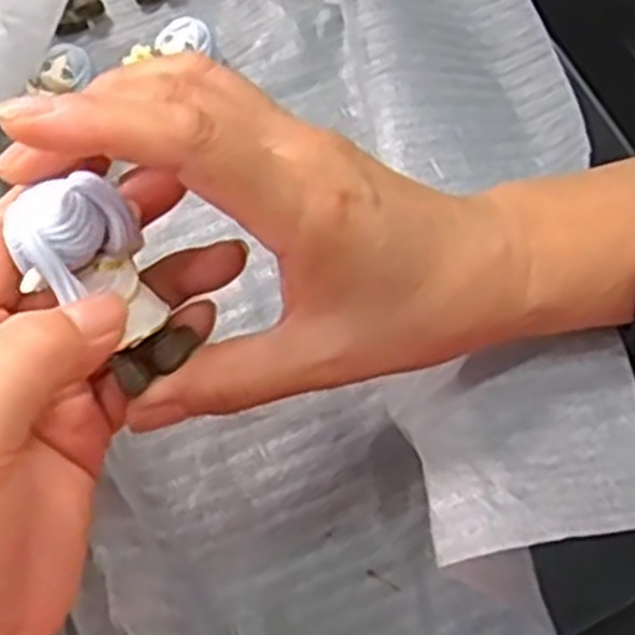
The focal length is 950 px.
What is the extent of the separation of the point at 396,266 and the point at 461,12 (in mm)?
236

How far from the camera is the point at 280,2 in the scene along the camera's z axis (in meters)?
0.46

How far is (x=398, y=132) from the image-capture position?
15.82 inches

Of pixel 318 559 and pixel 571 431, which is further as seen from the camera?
pixel 318 559

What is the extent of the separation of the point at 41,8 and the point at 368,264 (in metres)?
0.21

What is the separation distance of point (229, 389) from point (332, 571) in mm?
142

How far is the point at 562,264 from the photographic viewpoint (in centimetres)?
28.5

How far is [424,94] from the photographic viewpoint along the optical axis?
1.343 feet

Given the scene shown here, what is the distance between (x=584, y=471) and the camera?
0.29m

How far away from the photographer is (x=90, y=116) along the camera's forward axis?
21.7 centimetres

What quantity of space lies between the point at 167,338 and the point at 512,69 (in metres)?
0.23

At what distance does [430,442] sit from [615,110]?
0.746ft

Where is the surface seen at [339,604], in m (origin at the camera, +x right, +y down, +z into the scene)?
(0.008, 0.110, 0.375)

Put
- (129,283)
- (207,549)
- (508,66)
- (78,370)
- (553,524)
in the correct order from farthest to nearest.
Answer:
(508,66), (207,549), (553,524), (129,283), (78,370)

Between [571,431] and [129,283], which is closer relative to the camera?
[129,283]

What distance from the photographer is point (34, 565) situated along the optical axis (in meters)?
0.24

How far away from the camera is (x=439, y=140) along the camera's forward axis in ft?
1.30

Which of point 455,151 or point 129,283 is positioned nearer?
point 129,283

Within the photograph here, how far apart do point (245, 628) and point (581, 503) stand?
0.14 m

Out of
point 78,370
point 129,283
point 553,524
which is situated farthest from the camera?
point 553,524

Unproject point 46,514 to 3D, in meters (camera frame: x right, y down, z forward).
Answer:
(-0.071, 0.051, 0.248)

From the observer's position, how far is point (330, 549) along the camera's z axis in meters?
0.38

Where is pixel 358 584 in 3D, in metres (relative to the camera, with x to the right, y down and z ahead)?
(0.016, 0.103, 0.379)
